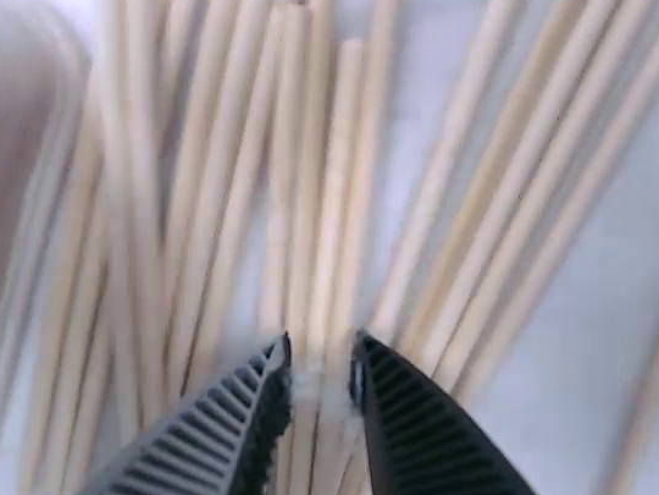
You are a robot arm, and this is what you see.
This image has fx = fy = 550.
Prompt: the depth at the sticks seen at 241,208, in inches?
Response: Approximately 5.1in.

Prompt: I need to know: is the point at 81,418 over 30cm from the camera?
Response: No.

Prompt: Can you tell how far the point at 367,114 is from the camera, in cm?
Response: Looks like 12.0cm.

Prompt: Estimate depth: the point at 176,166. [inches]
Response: It's 5.1in away.

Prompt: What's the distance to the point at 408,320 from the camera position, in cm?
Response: It's about 13.6cm away.

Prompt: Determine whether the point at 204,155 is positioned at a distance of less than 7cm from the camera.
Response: No.

